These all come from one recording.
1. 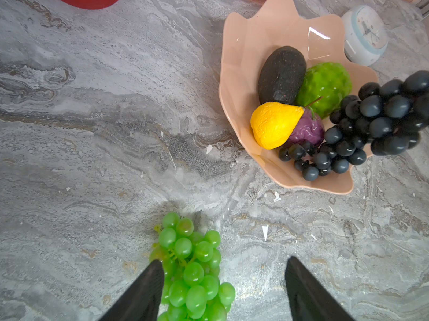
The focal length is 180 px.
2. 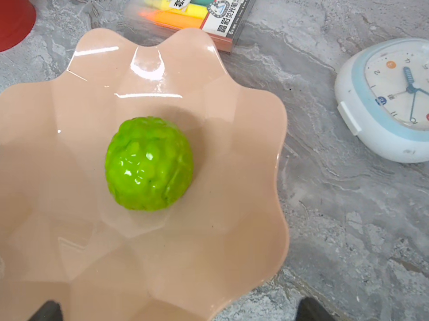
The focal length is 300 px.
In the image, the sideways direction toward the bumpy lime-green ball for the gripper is left.
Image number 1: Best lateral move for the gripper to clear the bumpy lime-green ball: left.
